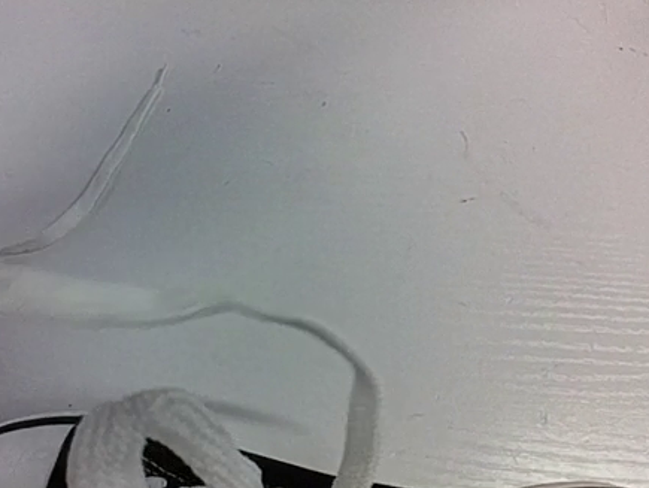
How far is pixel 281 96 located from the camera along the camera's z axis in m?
0.263

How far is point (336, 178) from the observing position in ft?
0.750

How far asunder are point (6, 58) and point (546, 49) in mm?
416

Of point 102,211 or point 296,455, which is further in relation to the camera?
point 102,211

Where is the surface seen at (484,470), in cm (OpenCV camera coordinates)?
(5.6, 7.6, 15.7)

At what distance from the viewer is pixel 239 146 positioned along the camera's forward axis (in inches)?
9.80

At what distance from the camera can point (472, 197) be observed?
0.212m

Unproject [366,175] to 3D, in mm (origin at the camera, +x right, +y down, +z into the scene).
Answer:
(19, -31, 227)

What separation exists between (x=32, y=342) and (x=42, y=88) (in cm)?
20.6

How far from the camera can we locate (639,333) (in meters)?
0.170

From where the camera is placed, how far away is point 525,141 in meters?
0.223

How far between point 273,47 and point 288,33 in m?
0.015

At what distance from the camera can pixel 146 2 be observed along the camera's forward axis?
0.351 meters

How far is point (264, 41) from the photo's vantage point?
0.292 meters

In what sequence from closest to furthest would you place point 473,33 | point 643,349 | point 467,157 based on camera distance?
point 643,349
point 467,157
point 473,33

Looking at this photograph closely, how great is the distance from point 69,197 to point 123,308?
0.085 m

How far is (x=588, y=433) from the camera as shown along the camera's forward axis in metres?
0.156

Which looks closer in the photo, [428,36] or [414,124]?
[414,124]

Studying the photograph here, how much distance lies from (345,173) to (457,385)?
0.348 feet

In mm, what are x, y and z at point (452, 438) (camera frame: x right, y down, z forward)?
(46, 66, 164)

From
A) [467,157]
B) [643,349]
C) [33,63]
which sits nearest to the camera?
[643,349]

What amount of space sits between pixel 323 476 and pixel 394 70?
20.5cm
